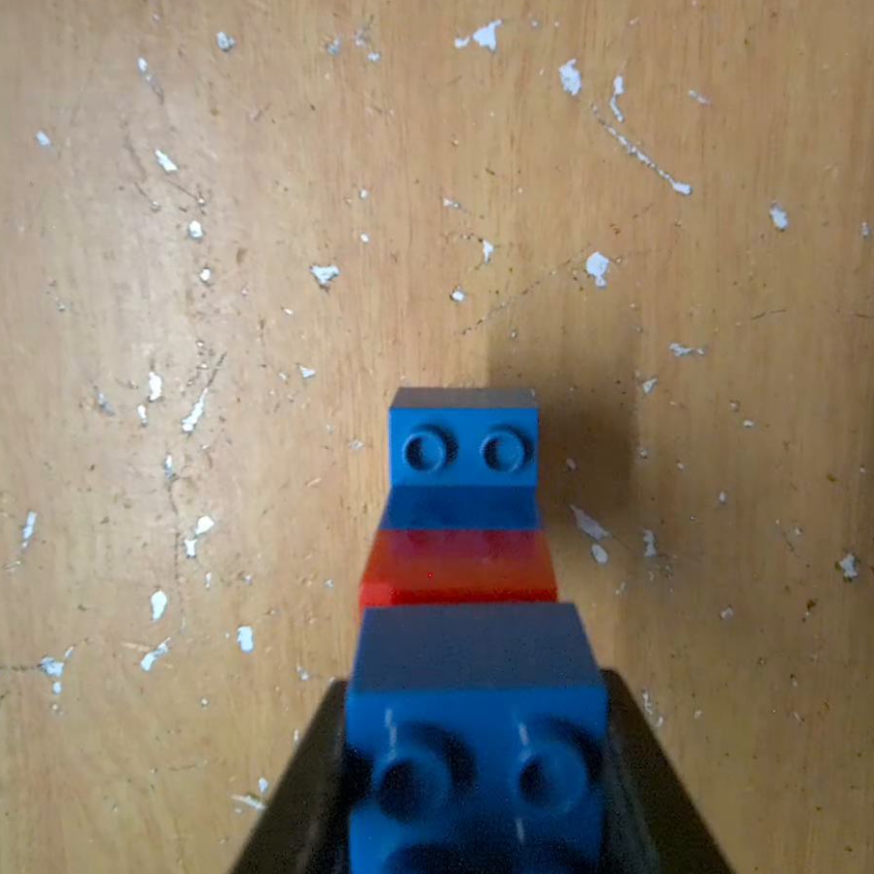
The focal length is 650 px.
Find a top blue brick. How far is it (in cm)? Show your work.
Position in the image: (465, 435)
Edge pixels: (389, 438), (538, 436)
Size in the image = sqrt((538 - 389)^2 + (438 - 436)^2) = 149 px
Real size: about 3.0 cm
Distance from the camera = focal length * real size / size in the image = 650 * 3.0 / 149 = 13.1 cm
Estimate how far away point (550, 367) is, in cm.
19.1
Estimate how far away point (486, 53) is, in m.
0.18
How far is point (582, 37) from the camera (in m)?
0.18
